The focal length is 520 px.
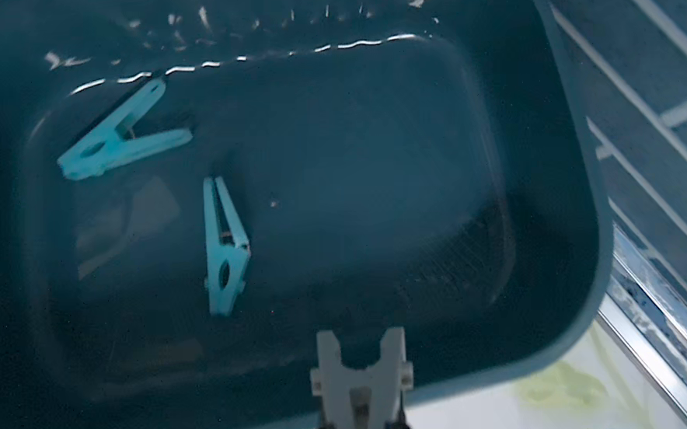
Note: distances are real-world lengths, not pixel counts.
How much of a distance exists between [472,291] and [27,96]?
0.219 metres

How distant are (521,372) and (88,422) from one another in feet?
0.548

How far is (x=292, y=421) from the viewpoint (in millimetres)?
183

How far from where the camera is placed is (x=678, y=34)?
17.6 cm

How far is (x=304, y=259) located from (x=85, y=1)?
0.140 metres

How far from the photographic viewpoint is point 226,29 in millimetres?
243

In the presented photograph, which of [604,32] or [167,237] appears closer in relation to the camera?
[604,32]

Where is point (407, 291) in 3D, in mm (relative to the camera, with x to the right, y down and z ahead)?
(30, 32, 249)

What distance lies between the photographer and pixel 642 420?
0.257 metres

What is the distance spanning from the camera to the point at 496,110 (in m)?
0.253

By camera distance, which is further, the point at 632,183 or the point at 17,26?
the point at 632,183

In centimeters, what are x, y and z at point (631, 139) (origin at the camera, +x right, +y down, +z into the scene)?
(13.0, -3.2, 23.3)

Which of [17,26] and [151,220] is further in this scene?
[151,220]

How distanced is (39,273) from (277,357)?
0.358ft

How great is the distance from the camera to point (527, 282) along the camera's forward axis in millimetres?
240

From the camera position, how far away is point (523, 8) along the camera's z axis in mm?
208

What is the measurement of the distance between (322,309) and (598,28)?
16.3cm

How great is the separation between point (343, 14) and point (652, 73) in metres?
0.136

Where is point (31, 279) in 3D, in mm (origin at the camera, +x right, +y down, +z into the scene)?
(-134, 25, 233)

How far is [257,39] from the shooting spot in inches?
9.90

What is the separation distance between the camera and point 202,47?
0.249m
